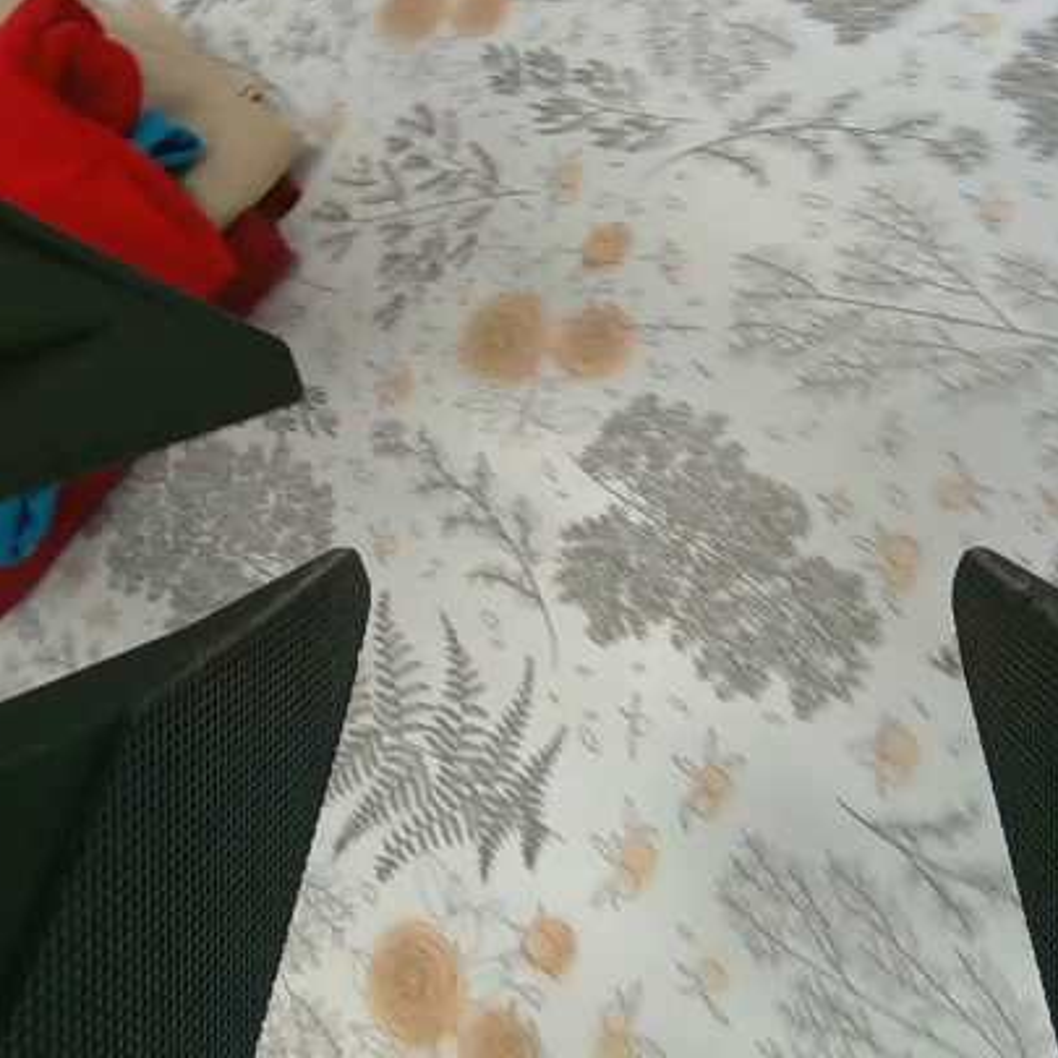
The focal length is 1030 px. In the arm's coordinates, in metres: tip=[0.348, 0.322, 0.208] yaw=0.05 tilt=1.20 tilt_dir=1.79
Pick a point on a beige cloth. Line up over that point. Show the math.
Beige cloth: pixel (197, 108)
Where the gripper would land: (915, 667)
Error right in the picture ≈ -0.294 m
Error up in the picture ≈ 0.252 m
Picture right, in the arm's axes = (cos(yaw), sin(yaw)) = (cos(0.05), sin(0.05)) = (0.999, 0.050)
Picture up, in the arm's axes = (-sin(yaw), cos(yaw)) = (-0.050, 0.999)
Move = error right × picture right + error up × picture up = -0.294 × (0.999, 0.050) + 0.252 × (-0.050, 0.999) = (-0.306, 0.237) m
Target = tip + move = (0.348, 0.322) + (-0.306, 0.237) = (0.042, 0.559) m
Distance to move = √((-0.306)² + 0.237²) = 0.387 m
Lined up before moving (within 0.02 m)? 0.387 ≥ 0.02, so no
